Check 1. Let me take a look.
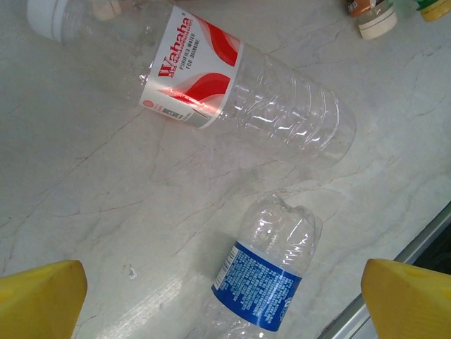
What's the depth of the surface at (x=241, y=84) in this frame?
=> 17.4 centimeters
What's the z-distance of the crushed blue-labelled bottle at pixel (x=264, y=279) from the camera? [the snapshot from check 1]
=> 18.6 centimeters
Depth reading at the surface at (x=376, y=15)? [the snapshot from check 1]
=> 26.2 centimeters
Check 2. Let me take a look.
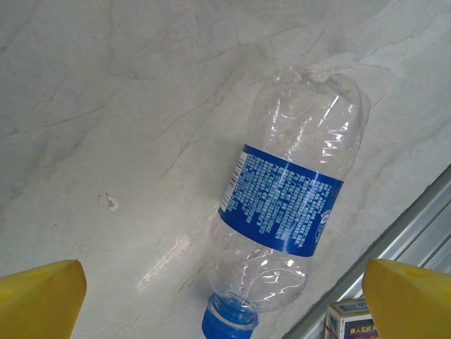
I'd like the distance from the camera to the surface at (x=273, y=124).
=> 13.5 centimeters
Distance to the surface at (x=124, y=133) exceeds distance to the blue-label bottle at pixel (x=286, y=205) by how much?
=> 2.7 centimeters
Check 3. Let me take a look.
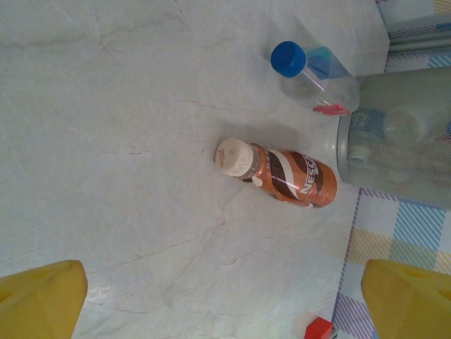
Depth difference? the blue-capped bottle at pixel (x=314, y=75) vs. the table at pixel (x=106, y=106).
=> 10.9 centimeters
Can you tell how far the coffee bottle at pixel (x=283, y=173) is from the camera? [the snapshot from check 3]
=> 26.5 centimeters
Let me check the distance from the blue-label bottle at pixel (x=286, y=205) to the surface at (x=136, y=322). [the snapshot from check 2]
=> 12.6 centimeters
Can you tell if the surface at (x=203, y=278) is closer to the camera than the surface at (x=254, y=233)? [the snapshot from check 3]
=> yes
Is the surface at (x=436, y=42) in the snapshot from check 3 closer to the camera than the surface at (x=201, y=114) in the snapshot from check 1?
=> no
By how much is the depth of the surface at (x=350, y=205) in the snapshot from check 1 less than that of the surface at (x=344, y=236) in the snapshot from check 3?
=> 32.8 centimeters
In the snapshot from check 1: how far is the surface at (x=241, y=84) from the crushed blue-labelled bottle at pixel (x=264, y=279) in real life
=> 12.9 centimeters
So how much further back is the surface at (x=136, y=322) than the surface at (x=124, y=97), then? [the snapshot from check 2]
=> 2.4 centimeters
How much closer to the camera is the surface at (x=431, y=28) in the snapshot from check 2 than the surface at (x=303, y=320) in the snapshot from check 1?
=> 6.1 centimeters
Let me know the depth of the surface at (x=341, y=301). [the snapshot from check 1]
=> 28.1 centimeters
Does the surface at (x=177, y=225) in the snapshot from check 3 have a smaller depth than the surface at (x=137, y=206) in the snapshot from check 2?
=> no
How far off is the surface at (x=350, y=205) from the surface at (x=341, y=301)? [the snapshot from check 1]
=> 9.8 centimeters
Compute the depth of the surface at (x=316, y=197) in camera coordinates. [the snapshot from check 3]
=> 30.1 centimeters
